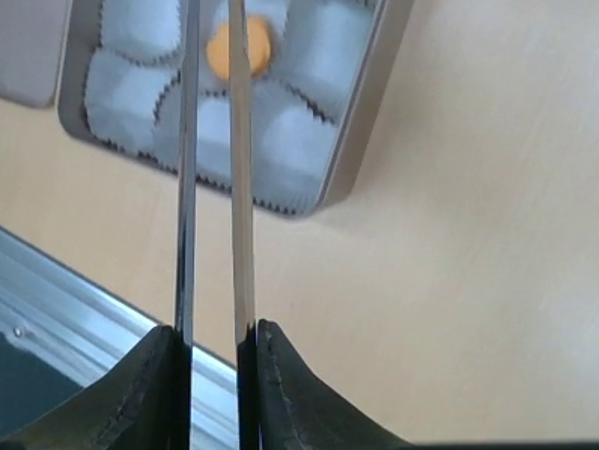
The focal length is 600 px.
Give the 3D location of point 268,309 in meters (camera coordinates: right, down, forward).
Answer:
(-0.021, 0.057, 0.400)

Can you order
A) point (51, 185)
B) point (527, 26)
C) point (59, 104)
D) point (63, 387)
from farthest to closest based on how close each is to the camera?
point (63, 387)
point (51, 185)
point (59, 104)
point (527, 26)

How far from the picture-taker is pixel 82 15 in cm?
36.4

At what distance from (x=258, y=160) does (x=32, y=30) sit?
20.9 cm

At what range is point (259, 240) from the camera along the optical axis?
1.288ft

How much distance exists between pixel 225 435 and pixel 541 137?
29.1 cm

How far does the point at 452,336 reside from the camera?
35.8cm

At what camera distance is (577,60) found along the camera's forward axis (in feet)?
1.022

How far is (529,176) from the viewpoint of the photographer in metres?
0.328

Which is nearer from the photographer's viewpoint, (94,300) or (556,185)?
(556,185)

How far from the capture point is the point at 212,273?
0.410 meters

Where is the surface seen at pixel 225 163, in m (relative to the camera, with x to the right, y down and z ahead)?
(-0.048, -0.039, 0.375)

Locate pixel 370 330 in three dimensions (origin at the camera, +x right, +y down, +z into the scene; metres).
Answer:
(0.044, 0.066, 0.375)

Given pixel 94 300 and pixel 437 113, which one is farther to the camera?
pixel 94 300

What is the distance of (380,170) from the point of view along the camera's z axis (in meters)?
0.357

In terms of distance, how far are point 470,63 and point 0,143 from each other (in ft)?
1.165

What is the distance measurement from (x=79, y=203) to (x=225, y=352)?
0.524 ft

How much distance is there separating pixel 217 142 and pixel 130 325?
0.165m

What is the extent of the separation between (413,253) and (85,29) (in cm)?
24.7

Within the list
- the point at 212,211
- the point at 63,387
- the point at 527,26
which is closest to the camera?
the point at 527,26

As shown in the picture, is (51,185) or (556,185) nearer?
(556,185)

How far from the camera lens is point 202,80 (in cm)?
36.5

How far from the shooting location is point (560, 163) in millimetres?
322
